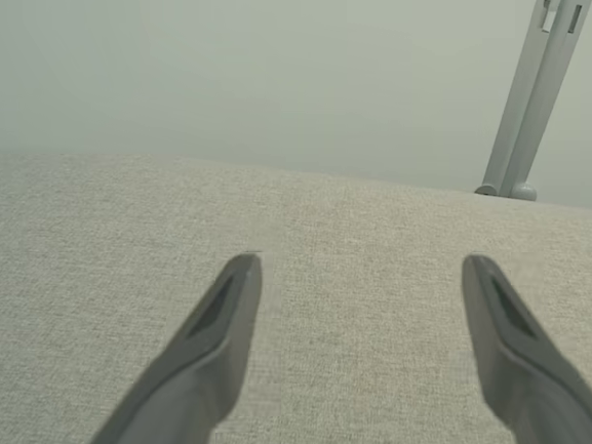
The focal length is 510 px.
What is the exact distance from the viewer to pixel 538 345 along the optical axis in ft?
0.265

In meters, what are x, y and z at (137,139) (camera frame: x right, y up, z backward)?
(-0.202, 0.106, -0.682)

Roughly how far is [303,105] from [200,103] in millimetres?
128

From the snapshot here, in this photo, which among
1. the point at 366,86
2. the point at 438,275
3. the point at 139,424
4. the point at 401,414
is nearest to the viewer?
the point at 139,424

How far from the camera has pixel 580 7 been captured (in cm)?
54.5

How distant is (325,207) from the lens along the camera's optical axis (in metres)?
0.346

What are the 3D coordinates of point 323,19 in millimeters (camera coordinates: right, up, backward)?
(33, 229, -581)

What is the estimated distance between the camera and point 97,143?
688 mm

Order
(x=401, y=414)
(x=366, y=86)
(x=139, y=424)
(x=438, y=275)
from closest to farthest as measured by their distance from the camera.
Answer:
(x=139, y=424) < (x=401, y=414) < (x=438, y=275) < (x=366, y=86)

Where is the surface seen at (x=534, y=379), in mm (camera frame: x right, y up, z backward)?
(38, -25, -76)

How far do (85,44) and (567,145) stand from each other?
0.608 m

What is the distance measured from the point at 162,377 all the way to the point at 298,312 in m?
0.175

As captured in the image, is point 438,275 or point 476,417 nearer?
point 476,417

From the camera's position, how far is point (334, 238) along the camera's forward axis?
0.313 meters

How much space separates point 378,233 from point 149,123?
0.440m

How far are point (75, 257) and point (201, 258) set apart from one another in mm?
65

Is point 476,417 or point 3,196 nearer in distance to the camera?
point 476,417

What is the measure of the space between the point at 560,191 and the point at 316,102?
35.6 centimetres

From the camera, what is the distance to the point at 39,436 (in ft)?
0.623

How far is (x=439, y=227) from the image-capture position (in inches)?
13.19

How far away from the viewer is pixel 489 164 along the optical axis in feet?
2.144

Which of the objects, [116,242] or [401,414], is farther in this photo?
[116,242]

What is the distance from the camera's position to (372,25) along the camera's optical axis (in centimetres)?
57.9
